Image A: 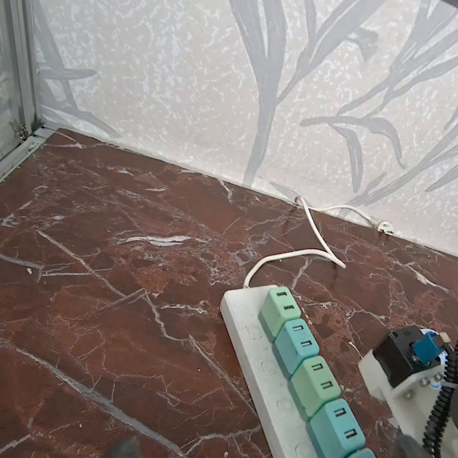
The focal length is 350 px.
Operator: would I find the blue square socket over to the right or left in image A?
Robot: right
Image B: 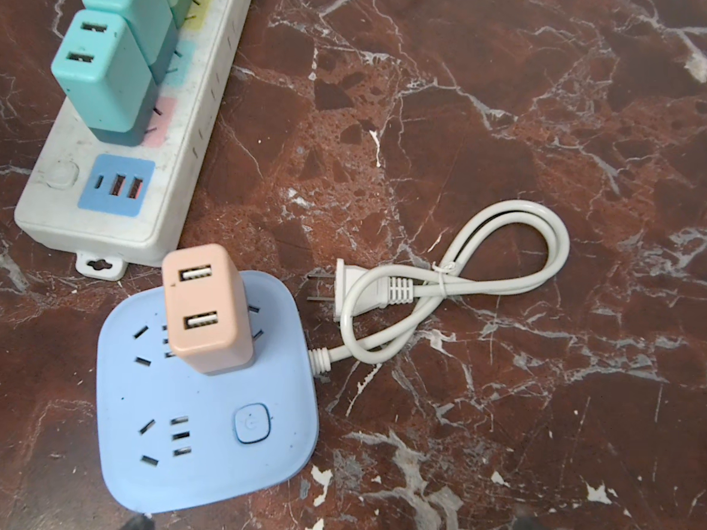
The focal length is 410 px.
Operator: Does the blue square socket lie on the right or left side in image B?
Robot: left
